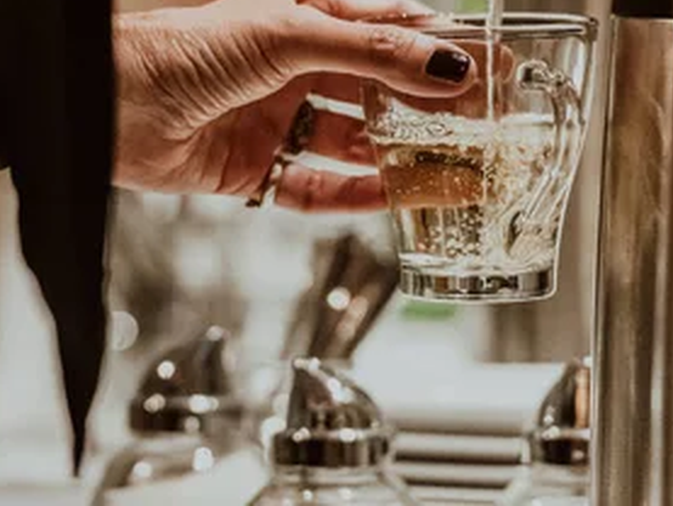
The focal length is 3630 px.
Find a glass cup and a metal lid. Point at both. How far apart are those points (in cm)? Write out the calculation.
Glass cup: pixel (487, 159), depth ≈ 118.3 cm
Metal lid: pixel (329, 422), depth ≈ 128.9 cm
Difference across the image ≈ 11.0 cm
Depth difference = 128.9 - 118.3 = 10.6 cm
Total distance = √(difference across the image² + depth difference²) = √(11.0² + 10.6²) = 15.3 cm
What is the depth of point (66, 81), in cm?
106.9
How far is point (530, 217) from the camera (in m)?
1.196
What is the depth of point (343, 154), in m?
1.320
